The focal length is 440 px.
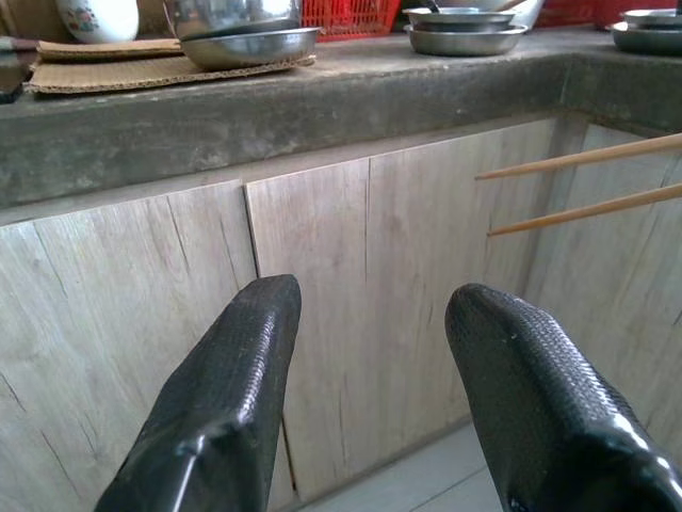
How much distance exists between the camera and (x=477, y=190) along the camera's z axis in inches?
24.35

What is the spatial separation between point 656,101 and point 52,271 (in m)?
0.690

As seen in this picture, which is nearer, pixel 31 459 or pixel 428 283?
pixel 31 459

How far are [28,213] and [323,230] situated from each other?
293 millimetres

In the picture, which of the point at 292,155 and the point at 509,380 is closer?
the point at 509,380

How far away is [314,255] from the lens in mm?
538

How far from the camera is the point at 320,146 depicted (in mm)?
473

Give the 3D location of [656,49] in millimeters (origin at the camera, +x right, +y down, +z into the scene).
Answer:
(382, -252, 522)

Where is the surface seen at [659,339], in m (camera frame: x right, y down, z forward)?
(0.452, 0.119, 0.614)

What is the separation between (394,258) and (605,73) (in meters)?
0.361

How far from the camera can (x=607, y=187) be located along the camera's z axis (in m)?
0.615

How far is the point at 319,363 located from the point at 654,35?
0.599m

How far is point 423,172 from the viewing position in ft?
1.821

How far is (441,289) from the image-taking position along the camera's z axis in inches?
26.98

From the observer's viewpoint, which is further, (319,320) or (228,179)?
(319,320)

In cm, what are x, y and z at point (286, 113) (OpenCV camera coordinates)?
(-5.8, -14.5, 43.7)

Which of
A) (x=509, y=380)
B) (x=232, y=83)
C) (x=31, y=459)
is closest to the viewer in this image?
(x=509, y=380)

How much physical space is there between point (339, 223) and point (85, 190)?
270 millimetres

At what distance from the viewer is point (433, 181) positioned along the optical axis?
1.870 feet

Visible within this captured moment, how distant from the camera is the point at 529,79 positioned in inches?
22.25

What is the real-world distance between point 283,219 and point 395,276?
0.207 m

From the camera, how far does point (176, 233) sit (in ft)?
1.468

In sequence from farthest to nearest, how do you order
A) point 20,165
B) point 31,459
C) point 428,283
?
point 428,283, point 31,459, point 20,165
